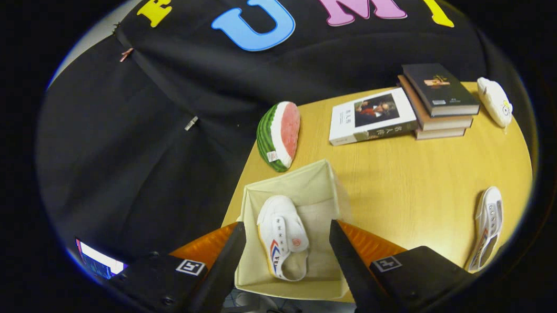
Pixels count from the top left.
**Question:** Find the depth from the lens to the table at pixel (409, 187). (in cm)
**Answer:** Roughly 32.0 centimeters

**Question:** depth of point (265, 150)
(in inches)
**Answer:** Roughly 22.8 inches

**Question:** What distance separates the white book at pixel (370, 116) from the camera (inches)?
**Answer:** Roughly 17.6 inches

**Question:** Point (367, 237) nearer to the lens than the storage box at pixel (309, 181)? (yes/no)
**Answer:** Yes

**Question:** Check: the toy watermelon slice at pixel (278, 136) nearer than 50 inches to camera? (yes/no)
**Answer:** Yes

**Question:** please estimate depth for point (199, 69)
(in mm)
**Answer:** Roughly 702 millimeters

